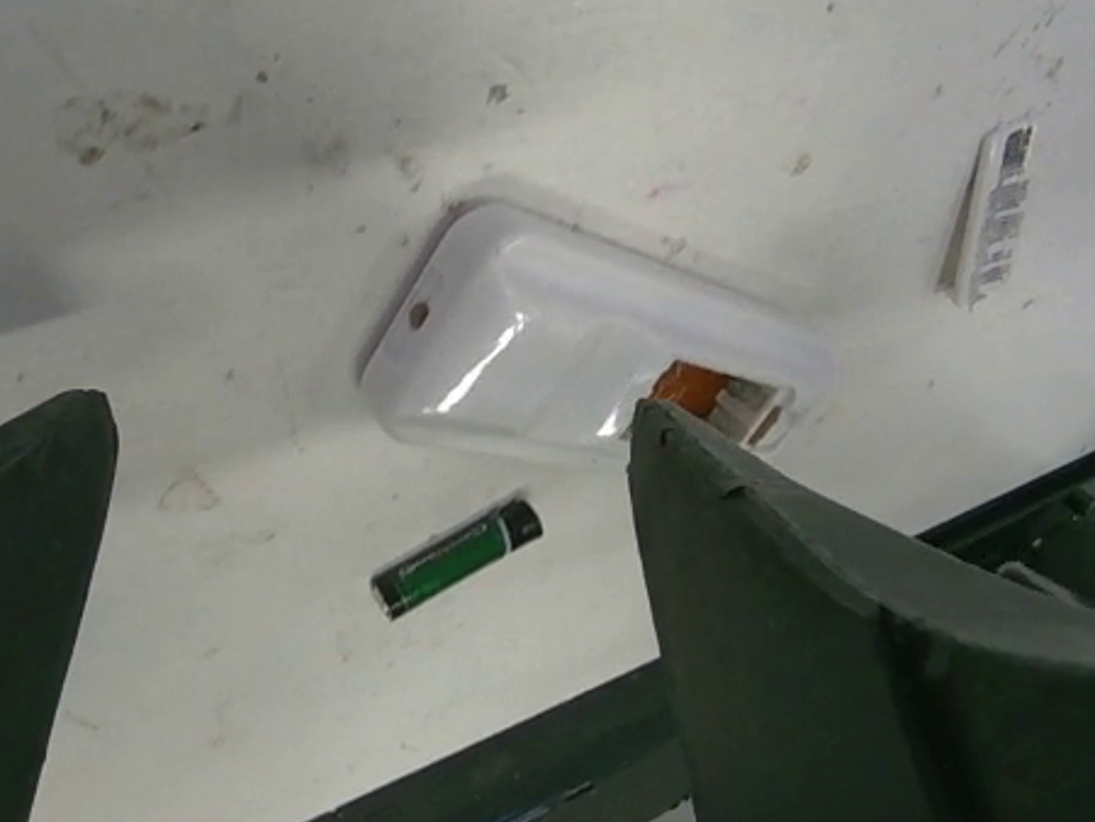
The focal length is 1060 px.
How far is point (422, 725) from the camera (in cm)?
30.3
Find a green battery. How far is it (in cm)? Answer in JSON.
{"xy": [500, 531], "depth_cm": 25.3}
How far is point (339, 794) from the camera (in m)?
0.301
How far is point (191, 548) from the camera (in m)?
0.211
